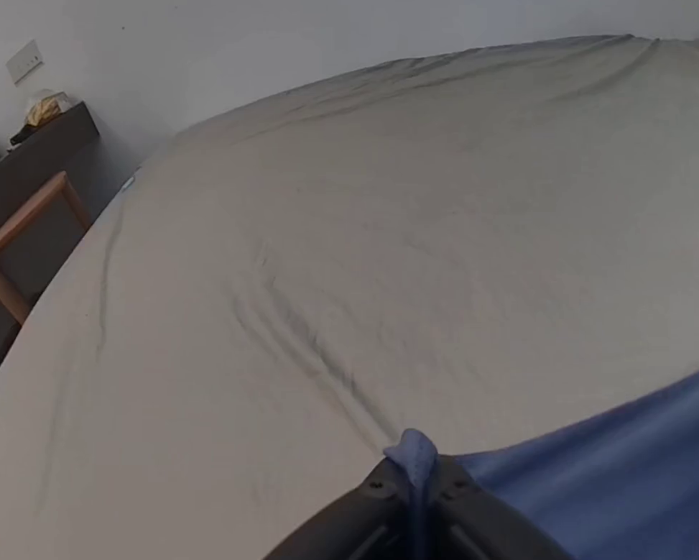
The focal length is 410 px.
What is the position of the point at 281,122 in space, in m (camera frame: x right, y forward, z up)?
(-0.165, 0.894, 0.359)

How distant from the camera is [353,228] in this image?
480 mm

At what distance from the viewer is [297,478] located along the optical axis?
27.2 cm

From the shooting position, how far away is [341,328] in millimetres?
366

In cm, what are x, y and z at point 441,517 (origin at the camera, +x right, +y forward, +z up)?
(1.8, 7.6, -5.1)

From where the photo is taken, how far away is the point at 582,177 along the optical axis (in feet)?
1.401

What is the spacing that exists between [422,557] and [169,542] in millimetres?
275

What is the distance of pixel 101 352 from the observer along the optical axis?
0.461 meters

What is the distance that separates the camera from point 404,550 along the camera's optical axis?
0.259 feet

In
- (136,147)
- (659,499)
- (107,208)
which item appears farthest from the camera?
(136,147)

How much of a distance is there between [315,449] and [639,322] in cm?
27.2

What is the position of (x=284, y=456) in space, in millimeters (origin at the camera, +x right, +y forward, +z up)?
(-52, 289, -132)

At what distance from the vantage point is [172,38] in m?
1.015

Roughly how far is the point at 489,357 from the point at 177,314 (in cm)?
35.5

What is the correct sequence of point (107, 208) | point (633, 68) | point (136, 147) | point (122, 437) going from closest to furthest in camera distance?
point (122, 437) → point (633, 68) → point (107, 208) → point (136, 147)

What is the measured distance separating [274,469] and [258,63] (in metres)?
1.120

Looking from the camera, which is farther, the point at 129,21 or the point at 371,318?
the point at 129,21

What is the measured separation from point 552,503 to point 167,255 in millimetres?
574

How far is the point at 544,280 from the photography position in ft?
1.090

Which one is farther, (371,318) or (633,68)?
(633,68)

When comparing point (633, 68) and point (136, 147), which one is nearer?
point (633, 68)

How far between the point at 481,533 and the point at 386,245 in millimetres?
381

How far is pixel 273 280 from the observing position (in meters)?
0.452
